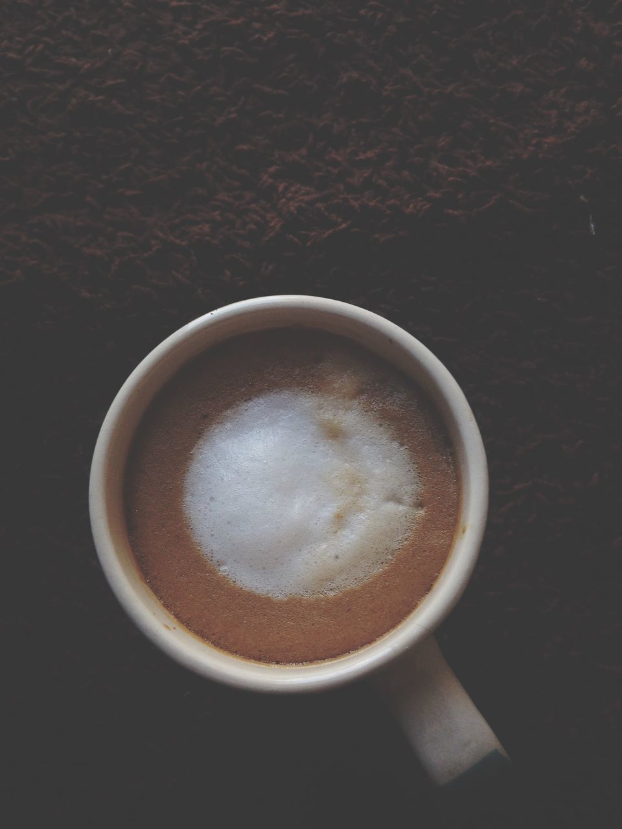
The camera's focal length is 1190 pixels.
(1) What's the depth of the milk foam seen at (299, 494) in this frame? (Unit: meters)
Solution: 0.258 m.
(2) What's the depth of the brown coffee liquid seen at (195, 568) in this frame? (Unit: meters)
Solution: 0.263 m.
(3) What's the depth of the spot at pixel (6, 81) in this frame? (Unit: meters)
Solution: 0.334 m.
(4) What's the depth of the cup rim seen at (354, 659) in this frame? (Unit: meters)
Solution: 0.251 m.
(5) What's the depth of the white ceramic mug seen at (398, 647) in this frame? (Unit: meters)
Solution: 0.247 m.
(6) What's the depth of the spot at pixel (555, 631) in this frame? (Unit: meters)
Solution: 0.315 m.
